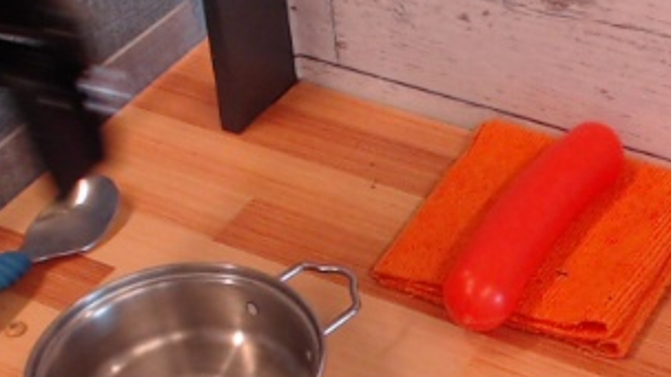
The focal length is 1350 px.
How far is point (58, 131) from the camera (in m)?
0.388
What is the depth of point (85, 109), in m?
0.389
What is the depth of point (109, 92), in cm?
38.8
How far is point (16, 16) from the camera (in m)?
0.374
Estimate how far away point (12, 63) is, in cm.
39.1
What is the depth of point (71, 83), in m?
0.383
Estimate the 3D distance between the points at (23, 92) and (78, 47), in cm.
2.1
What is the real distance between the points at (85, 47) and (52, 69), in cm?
1.2
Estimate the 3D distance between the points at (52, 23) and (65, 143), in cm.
3.6
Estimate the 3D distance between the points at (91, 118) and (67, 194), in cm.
2.7
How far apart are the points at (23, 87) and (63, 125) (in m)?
0.015
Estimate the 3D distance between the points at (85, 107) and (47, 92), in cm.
1.3
